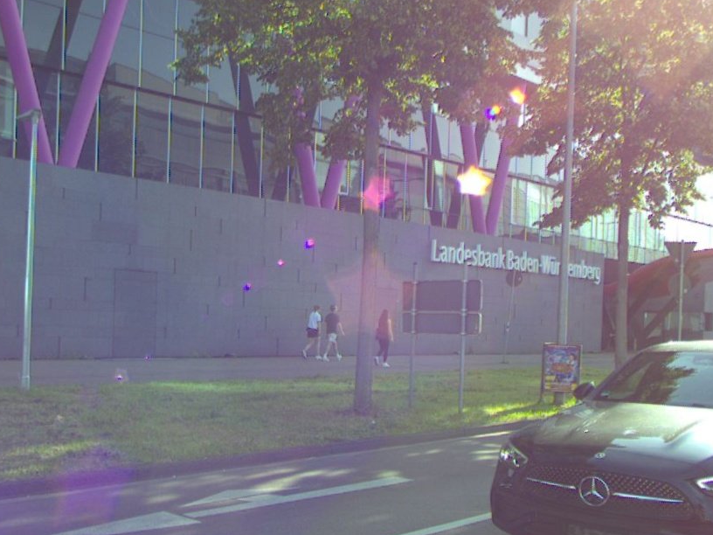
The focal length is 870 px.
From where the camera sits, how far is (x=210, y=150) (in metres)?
28.3

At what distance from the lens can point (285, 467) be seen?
30.2 ft

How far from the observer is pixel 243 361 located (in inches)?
949

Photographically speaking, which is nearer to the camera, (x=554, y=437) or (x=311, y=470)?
(x=554, y=437)

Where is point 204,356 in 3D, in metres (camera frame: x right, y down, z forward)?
(-4.42, 2.50, 25.14)

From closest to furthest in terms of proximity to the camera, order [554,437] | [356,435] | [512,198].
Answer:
[554,437] → [356,435] → [512,198]

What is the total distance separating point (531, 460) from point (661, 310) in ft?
166

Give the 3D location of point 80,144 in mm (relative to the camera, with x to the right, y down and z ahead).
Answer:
(-7977, -3504, 24545)

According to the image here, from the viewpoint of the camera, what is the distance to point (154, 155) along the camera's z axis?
26.5 metres

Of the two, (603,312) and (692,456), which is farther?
(603,312)

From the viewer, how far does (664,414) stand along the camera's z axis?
6.25m

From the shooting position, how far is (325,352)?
2737 centimetres

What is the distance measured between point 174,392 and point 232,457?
616 cm

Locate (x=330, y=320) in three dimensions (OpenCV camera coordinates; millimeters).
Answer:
(-845, 1600, 27719)

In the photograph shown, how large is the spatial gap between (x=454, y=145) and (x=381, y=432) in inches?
1101

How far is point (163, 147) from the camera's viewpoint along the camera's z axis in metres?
26.9

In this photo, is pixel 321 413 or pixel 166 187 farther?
pixel 166 187

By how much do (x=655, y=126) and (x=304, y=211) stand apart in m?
10.9

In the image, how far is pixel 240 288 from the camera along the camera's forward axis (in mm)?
26828

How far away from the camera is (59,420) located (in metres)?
10.7

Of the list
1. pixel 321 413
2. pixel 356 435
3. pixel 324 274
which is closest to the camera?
pixel 356 435

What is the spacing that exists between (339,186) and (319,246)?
4.07 meters

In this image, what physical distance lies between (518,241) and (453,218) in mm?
3136
